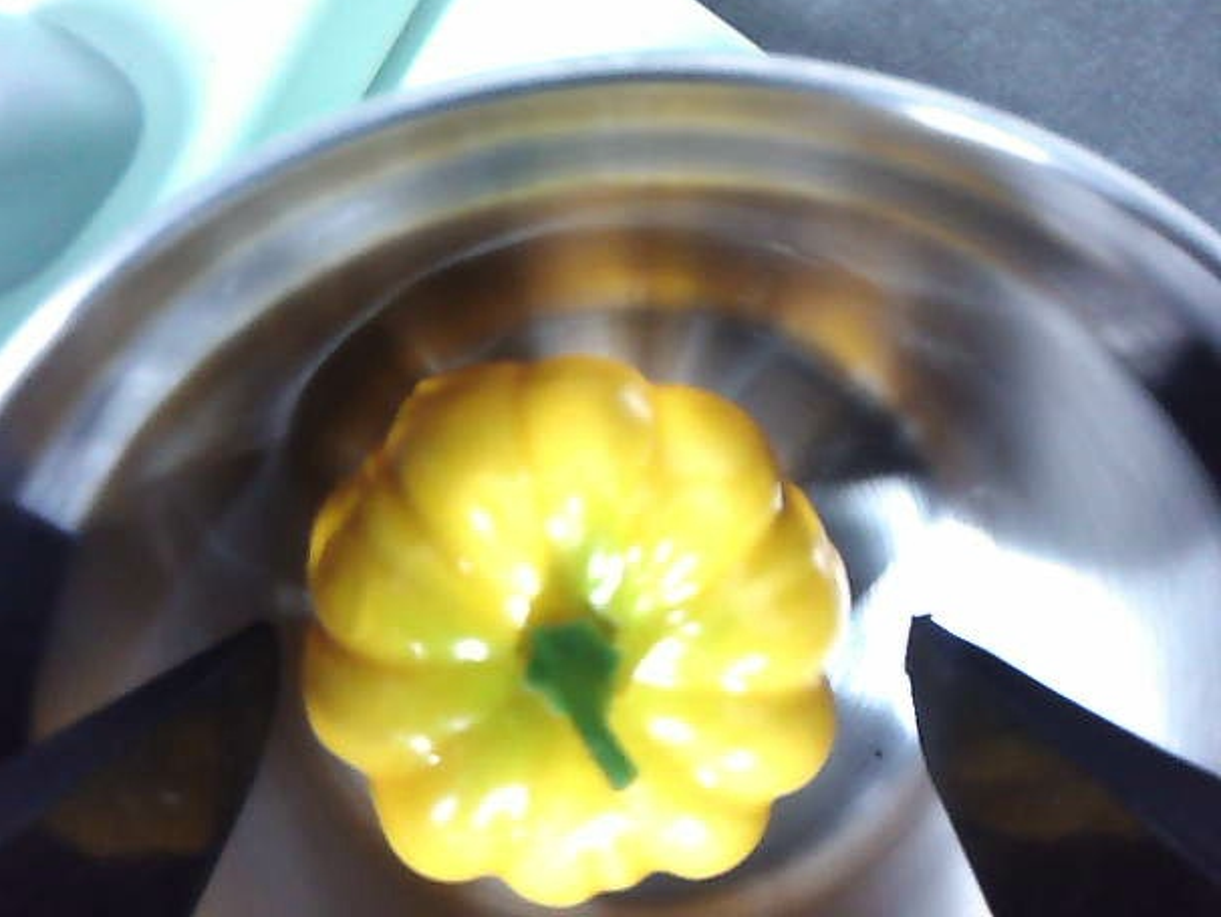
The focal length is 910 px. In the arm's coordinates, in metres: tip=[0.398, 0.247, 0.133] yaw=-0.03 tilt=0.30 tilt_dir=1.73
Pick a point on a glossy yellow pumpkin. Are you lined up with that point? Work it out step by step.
Glossy yellow pumpkin: at (573, 734)
Where the gripper would land: (599, 648)
Error right in the image ≈ -0.003 m
Error up in the image ≈ -0.008 m
Image right, in the arm's axes = (cos(yaw), sin(yaw)) = (cos(-0.03), sin(-0.03)) = (1.000, -0.030)
Image up, in the arm's axes = (-sin(yaw), cos(yaw)) = (0.030, 1.000)
Move = error right × image right + error up × image up = -0.003 × (1.000, -0.030) + (-0.008) × (0.030, 1.000) = (-0.003, -0.008) m
New position = tip + move = (0.398, 0.247) + (-0.003, -0.008) = (0.395, 0.239) m
Length of the move = √((-0.003)² + (-0.008)²) = 0.009 m
Lined up (within 0.02 m)? 0.009 < 0.02, so yes
